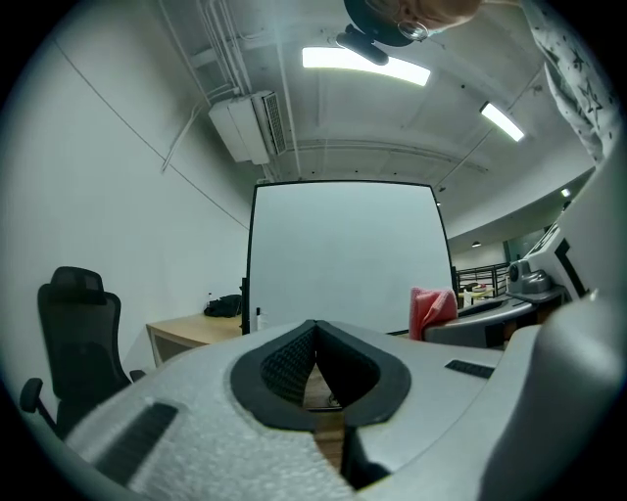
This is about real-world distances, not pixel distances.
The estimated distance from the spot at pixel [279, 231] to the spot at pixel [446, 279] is 101 cm.
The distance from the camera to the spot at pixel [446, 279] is 69 cm.
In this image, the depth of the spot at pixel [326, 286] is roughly 72 cm.
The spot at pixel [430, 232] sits 76 cm from the camera.
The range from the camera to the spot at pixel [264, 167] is 208 cm.
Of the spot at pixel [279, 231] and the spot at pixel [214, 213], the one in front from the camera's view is the spot at pixel [279, 231].
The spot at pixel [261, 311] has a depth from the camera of 70 cm.
